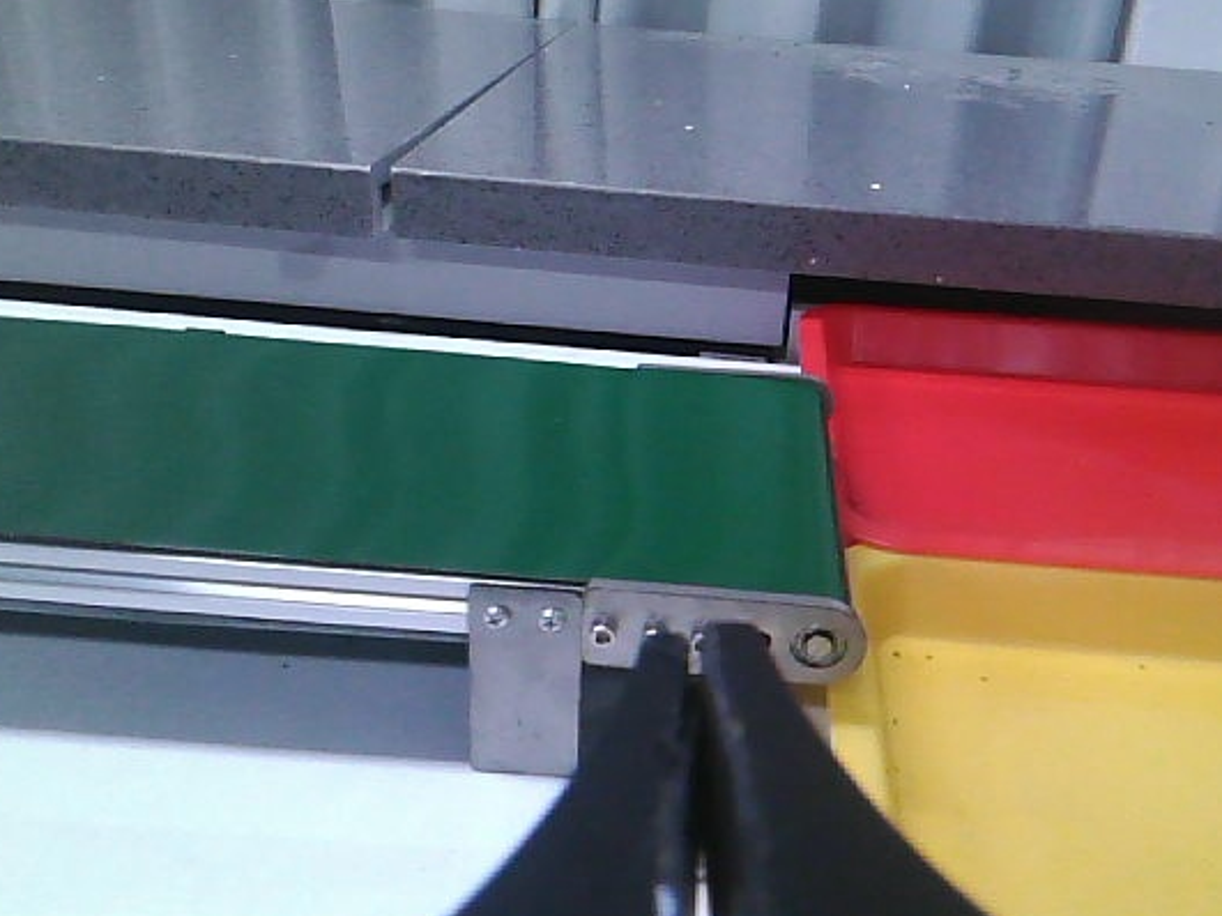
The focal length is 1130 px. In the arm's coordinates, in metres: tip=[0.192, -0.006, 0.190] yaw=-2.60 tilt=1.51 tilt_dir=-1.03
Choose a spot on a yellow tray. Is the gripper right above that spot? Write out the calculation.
Yellow tray: pixel (1174, 774)
Spot straight below the gripper: below the image
Gap right in the image ≈ 0.149 m
Gap up in the image ≈ 0.191 m
Image right, in the arm's axes = (cos(yaw), sin(yaw)) = (cos(-2.60), sin(-2.60)) = (-0.857, -0.516)
Image up, in the arm's axes = (-sin(yaw), cos(yaw)) = (0.516, -0.857)
Move = gap right × image right + gap up × image up = 0.149 × (-0.857, -0.516) + 0.191 × (0.516, -0.857) = (-0.029, -0.241) m
Target = tip + move = (0.192, -0.006) + (-0.029, -0.241) = (0.163, -0.247) m
Length of the move = √((-0.029)² + (-0.241)²) = 0.243 m
Lined up (within 0.02 m)? 0.243 ≥ 0.02, so no
